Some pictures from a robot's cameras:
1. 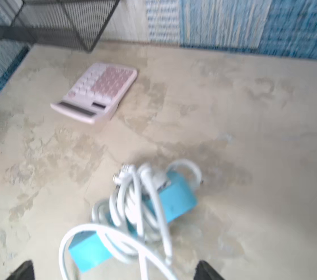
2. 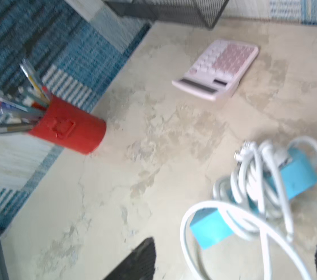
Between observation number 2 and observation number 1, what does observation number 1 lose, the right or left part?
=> left
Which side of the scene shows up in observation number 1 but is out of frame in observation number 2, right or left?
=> right
